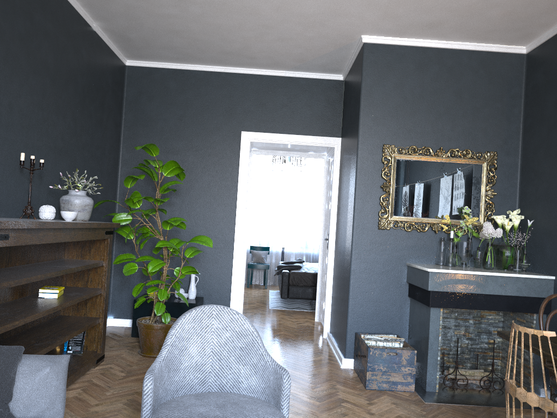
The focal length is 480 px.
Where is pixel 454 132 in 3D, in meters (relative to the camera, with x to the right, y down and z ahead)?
(1.61, -0.77, 4.40)

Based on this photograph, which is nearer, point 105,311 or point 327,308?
point 105,311

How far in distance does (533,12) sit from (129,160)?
13.7 ft

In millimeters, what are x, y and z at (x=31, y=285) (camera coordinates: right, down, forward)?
(-1798, 501, 3515)

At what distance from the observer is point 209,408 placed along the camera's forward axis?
210 centimetres

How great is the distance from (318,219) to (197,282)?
491cm

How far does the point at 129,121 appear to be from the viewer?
5479 mm

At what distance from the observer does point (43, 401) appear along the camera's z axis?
6.51 ft

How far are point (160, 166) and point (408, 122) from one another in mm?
2327

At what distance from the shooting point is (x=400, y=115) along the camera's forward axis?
173 inches

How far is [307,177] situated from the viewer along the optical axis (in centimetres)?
1007

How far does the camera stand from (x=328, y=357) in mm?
4642

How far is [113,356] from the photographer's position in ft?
13.8

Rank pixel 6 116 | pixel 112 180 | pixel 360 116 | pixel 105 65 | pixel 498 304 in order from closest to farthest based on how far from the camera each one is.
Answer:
pixel 6 116, pixel 498 304, pixel 360 116, pixel 105 65, pixel 112 180

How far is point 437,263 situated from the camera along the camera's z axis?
430 centimetres

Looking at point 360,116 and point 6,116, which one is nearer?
point 6,116

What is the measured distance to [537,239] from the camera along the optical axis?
4058 millimetres

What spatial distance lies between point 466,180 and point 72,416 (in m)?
3.64

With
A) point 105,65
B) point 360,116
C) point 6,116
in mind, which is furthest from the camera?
point 105,65

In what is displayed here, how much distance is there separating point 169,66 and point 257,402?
432 centimetres

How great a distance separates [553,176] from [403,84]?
1.48 m

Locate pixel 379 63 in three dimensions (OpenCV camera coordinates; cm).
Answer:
(93, -139, 440)
